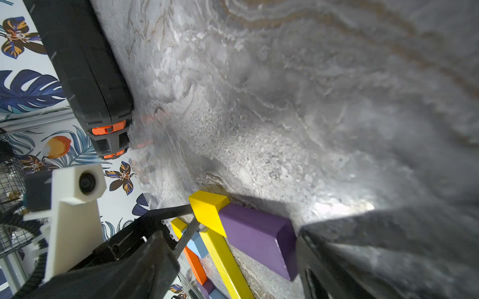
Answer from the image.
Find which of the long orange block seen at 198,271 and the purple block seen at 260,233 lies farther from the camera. The long orange block is deeper.
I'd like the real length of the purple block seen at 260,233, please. About 6.1 centimetres, I think.
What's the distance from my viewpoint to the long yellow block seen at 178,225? 30.6 centimetres or so.
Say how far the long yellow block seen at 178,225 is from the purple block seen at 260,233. Roughly 25.0 centimetres.
